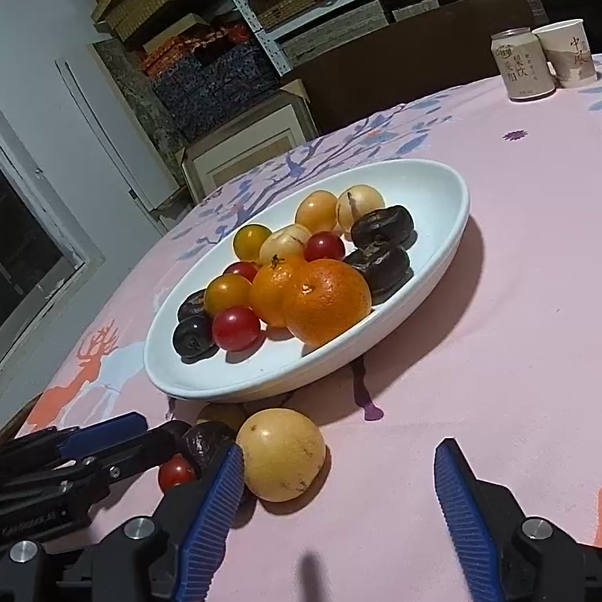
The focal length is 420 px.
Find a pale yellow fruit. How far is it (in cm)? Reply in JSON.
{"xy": [281, 455], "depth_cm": 16.4}
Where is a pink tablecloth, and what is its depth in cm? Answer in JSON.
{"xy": [575, 301], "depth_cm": 18.0}
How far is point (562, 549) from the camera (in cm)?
6.7
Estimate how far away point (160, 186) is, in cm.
156.7
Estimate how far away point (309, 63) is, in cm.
120.9
